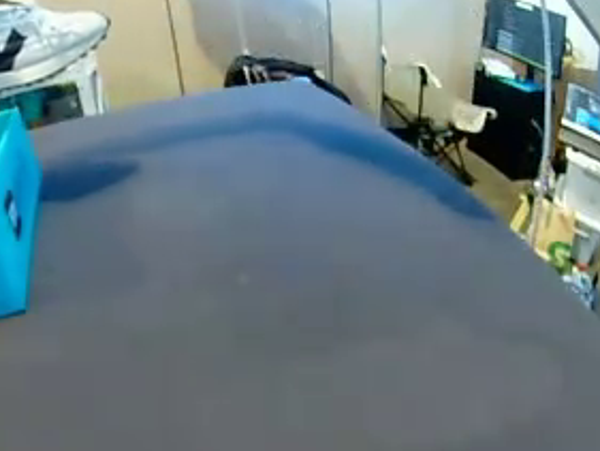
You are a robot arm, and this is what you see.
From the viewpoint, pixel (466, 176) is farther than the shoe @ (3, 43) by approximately 207.6 cm.
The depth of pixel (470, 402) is 36.7 cm.
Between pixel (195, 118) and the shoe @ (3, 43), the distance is 47.2 cm.
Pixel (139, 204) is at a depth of 61.3 cm.
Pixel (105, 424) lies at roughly 32.1 cm from the camera.
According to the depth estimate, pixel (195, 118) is 90.4 cm from the camera.
